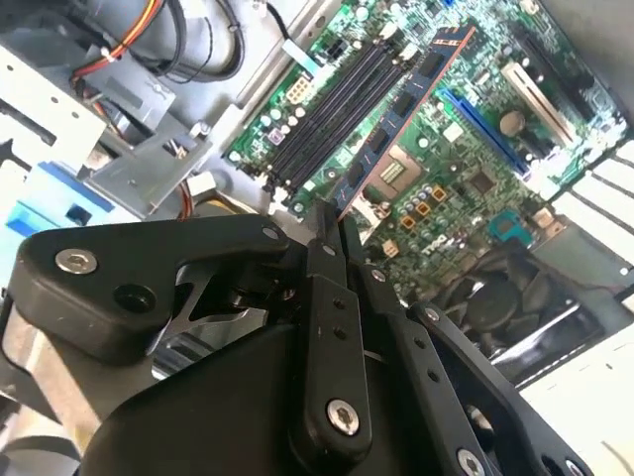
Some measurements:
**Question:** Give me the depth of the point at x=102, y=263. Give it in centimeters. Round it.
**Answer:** 7

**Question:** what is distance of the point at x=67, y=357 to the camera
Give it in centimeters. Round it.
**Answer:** 6

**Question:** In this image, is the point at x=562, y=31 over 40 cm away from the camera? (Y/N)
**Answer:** N.

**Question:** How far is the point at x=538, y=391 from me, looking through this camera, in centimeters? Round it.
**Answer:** 25

